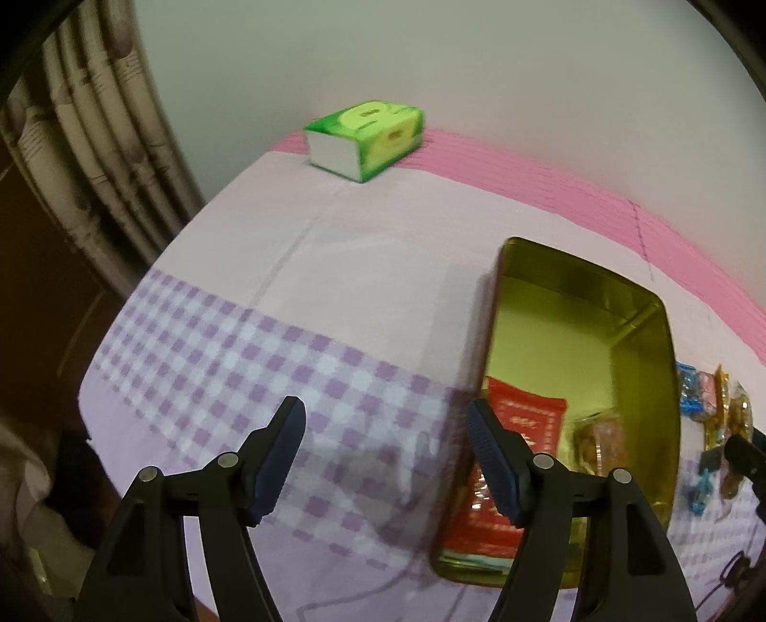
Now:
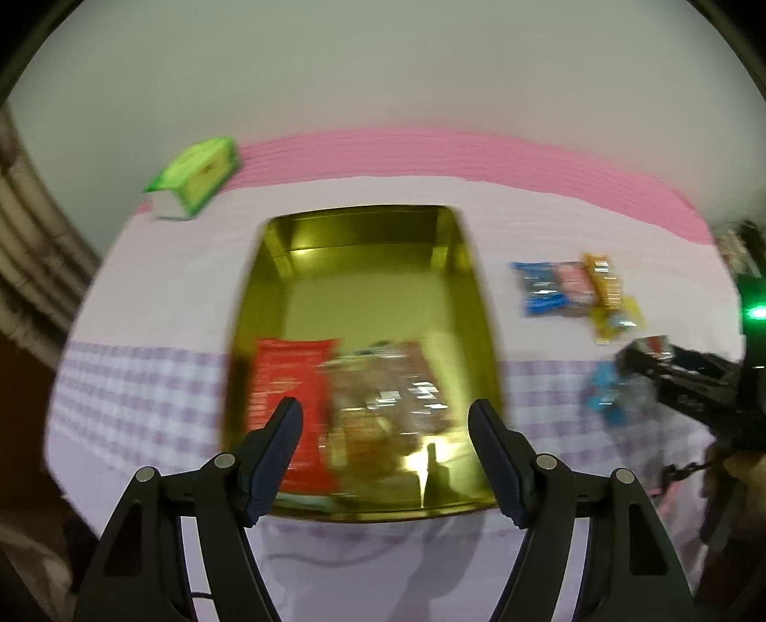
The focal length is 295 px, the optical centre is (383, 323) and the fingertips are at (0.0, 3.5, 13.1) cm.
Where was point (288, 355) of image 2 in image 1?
[522, 408]
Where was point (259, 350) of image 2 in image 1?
[492, 393]
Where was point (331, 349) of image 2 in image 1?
[563, 412]
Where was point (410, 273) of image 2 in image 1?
[590, 339]
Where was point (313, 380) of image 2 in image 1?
[545, 442]
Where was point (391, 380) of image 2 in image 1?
[603, 453]
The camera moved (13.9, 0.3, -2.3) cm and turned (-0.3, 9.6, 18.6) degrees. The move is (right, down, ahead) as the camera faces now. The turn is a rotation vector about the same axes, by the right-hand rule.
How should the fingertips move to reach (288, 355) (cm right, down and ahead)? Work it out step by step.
Match in image 1: (522, 408)
Lens distortion: too large to triangulate
Estimated depth ≈ 20.0 cm
Right of the camera ≈ -6.7 cm
Down from the camera ≈ 2.2 cm
From the fingertips = (right, down, depth) − fingertips = (-6.7, 2.2, 20.0) − (0.0, 3.5, 13.1) = (-6.7, -1.3, 6.9) cm
Between the fingers? no
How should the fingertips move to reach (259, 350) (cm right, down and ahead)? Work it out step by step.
Match in image 1: (492, 393)
Lens distortion: too large to triangulate
Estimated depth ≈ 20.2 cm
Right of the camera ≈ -9.1 cm
Down from the camera ≈ 1.9 cm
From the fingertips = (right, down, depth) − fingertips = (-9.1, 1.9, 20.2) − (0.0, 3.5, 13.1) = (-9.1, -1.6, 7.1) cm
Between the fingers? no
